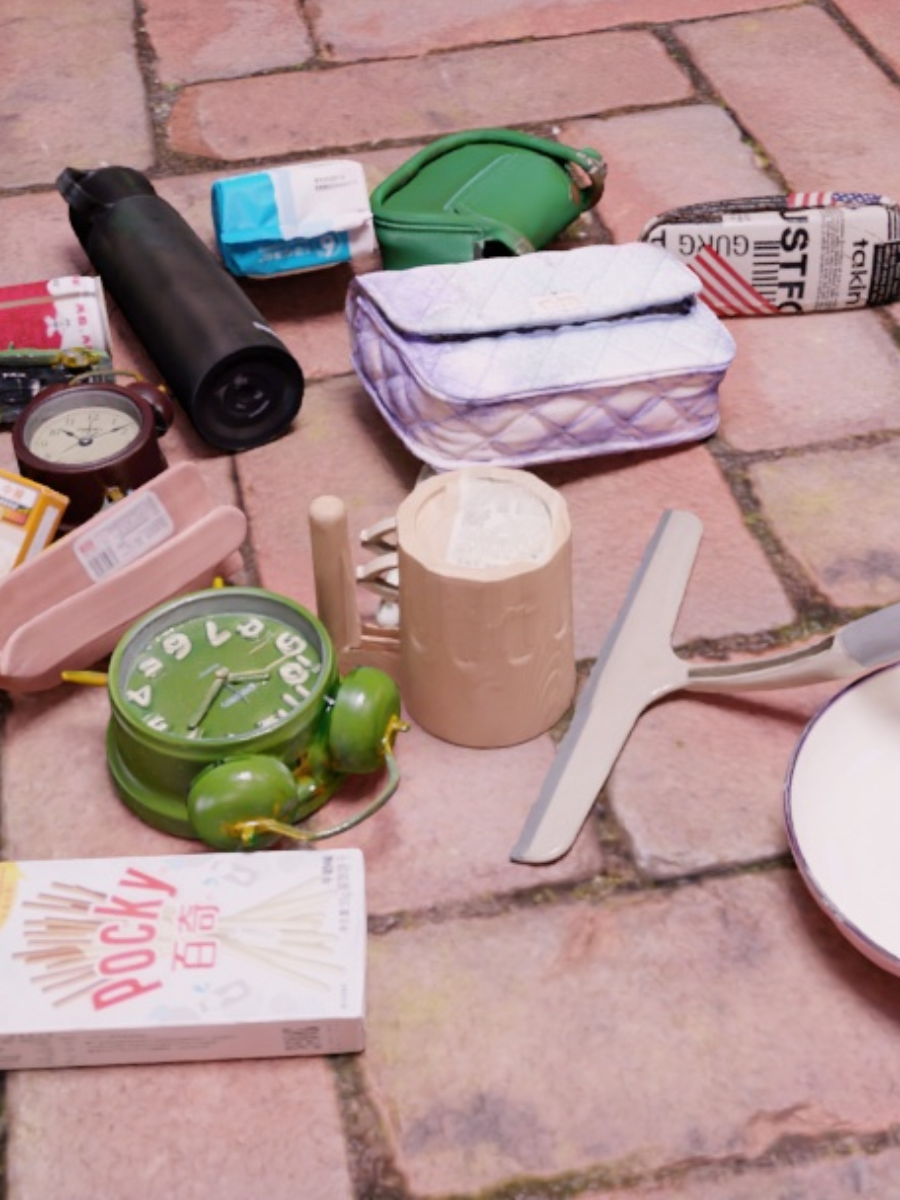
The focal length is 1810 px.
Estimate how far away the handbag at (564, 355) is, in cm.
99.1
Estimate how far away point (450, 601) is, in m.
0.793
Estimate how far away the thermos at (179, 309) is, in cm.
106.9
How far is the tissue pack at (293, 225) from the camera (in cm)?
110.8
